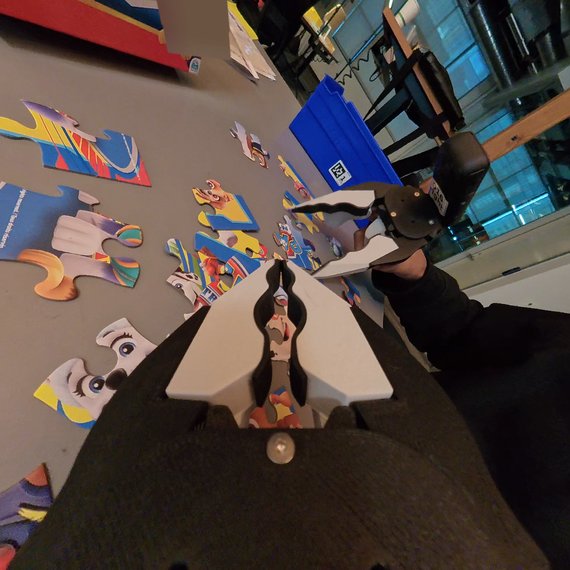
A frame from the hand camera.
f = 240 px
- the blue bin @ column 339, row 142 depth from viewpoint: 0.45 m
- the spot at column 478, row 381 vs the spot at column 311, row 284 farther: the spot at column 478, row 381
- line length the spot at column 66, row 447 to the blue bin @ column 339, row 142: 0.52 m
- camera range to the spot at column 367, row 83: 4.84 m
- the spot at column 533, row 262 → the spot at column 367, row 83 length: 4.55 m
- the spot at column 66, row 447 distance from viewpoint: 0.09 m
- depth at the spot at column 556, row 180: 3.96 m
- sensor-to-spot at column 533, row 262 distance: 2.65 m
